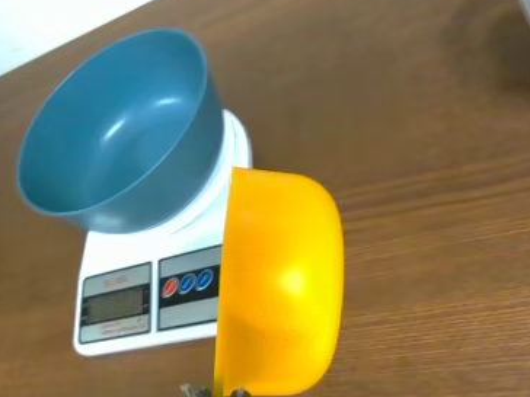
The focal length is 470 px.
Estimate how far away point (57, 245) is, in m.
0.462
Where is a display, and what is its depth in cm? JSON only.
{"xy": [111, 306], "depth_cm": 36.6}
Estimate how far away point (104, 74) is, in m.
0.396
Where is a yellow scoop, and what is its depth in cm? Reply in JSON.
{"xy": [280, 306], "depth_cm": 10.1}
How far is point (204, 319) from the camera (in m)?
0.325
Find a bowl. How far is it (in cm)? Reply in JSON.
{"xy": [124, 135], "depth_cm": 41.9}
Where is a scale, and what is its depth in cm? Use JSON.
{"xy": [150, 269], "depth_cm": 36.1}
